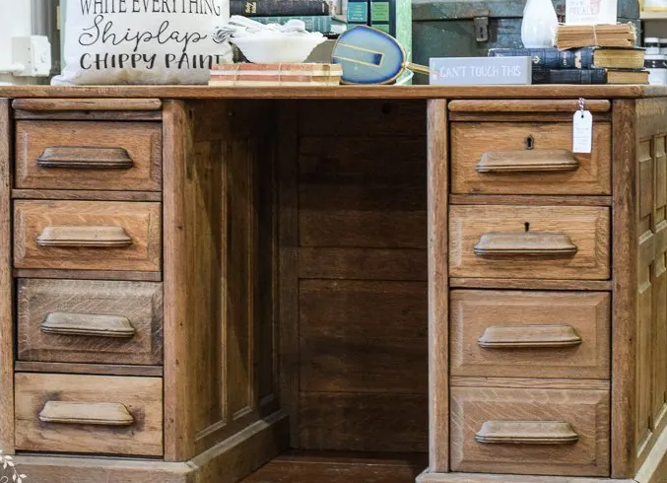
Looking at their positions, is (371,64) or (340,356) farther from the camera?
(340,356)

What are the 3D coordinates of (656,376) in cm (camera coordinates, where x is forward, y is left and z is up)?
(286, -68, -28)

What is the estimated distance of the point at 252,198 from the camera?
9.79 feet

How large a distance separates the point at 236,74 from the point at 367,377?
87 centimetres

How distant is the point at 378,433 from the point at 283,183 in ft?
2.01

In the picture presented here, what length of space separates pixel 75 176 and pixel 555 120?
3.03ft

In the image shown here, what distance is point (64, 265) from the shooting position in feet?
8.74

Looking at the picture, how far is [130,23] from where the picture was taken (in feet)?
8.74

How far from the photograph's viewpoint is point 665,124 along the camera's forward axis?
9.51 ft

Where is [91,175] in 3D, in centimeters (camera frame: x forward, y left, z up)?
(264, 47, 13)

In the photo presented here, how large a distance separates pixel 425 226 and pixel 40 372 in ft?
2.95

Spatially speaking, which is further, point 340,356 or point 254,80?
point 340,356

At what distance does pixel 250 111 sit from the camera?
296cm

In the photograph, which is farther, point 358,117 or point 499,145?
point 358,117

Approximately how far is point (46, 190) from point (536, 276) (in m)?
0.96

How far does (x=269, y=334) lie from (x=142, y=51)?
76 centimetres

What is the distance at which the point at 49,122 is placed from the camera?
2.66 m

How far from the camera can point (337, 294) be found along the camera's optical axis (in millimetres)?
3099

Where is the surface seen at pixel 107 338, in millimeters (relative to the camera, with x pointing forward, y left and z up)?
(2648, 436, -187)

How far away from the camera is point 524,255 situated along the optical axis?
250cm

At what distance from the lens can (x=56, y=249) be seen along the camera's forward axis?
2.66 metres
